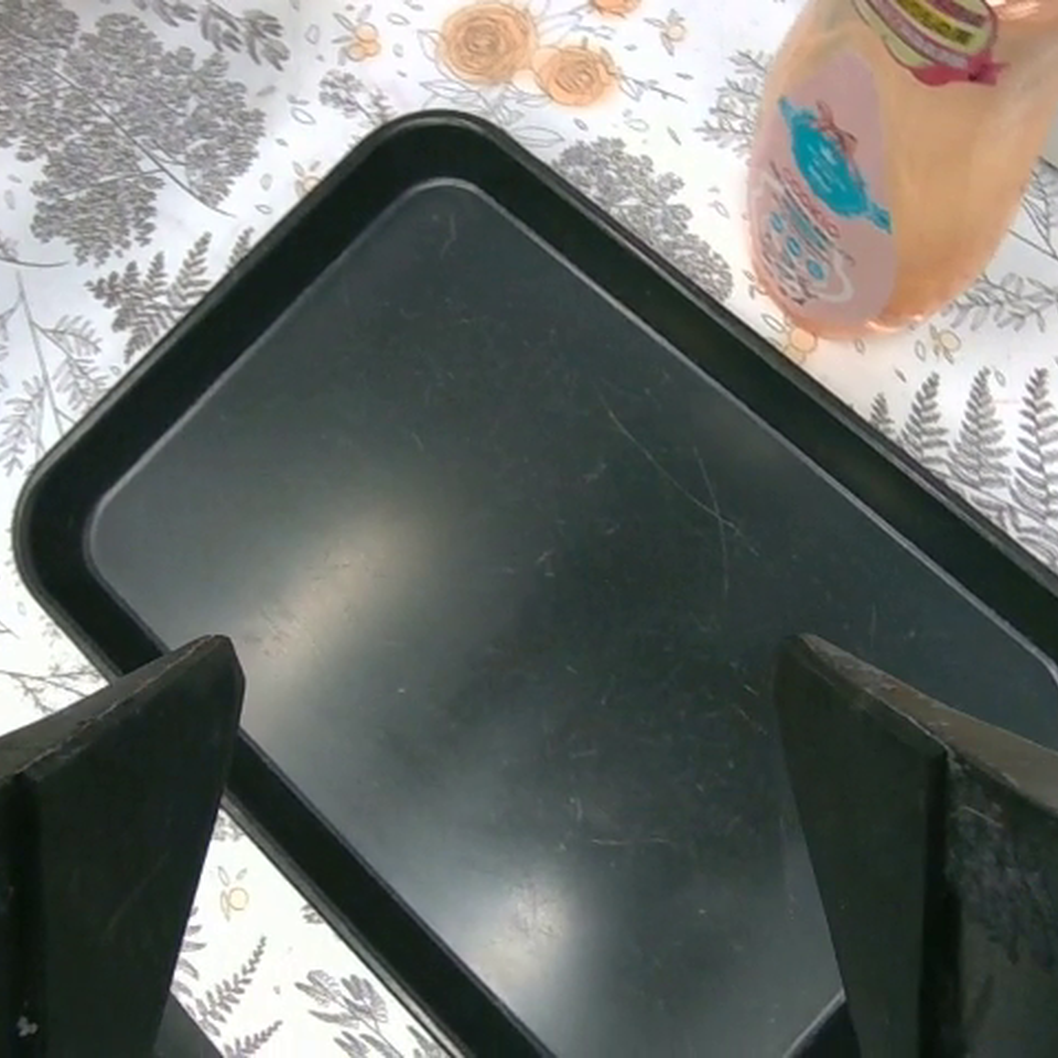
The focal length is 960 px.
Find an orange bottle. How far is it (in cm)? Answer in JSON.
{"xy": [911, 93], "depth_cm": 21.9}
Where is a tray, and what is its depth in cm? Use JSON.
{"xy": [457, 468], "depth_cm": 35.4}
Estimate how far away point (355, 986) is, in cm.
32.4
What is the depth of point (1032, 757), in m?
0.09
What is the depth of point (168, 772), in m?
0.12
